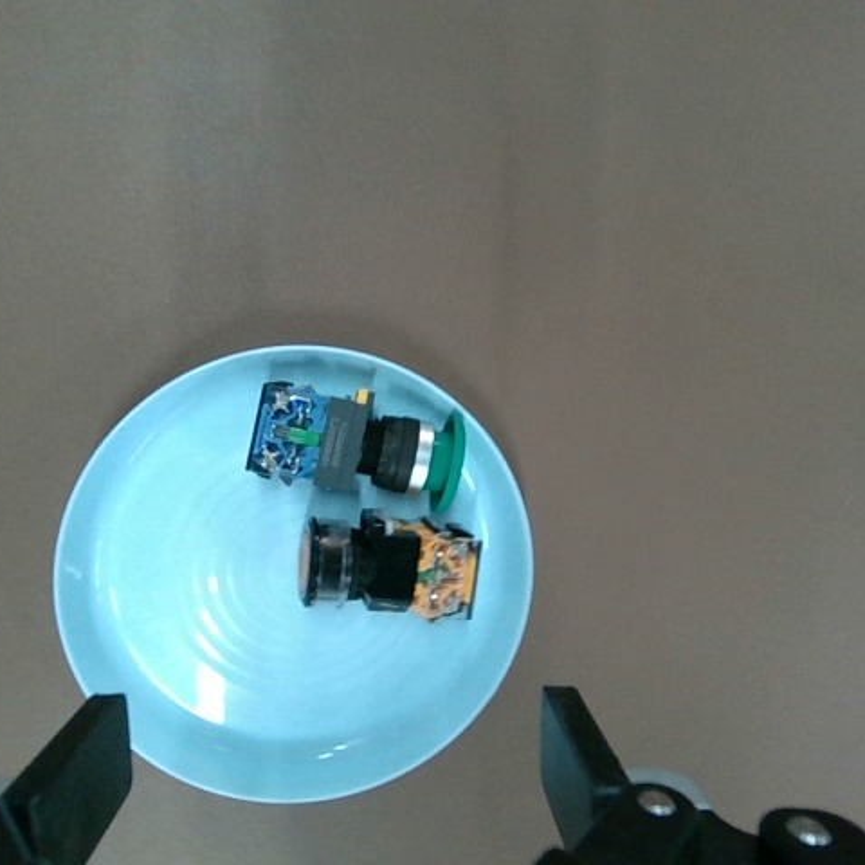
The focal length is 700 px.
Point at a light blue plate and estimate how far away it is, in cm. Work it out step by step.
Position in the image: (265, 698)
Opposite edges: (146, 398), (442, 745)
Size in pixels = √((442 - 146)² + (745 - 398)²) = 456 px
Physical size ≈ 18.7 cm
Depth = focal length · physical size / size in pixels = 700 · 18.7 / 456 = 28.7 cm
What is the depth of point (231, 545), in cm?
28.3
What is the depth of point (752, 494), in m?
0.32
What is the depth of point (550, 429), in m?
0.30
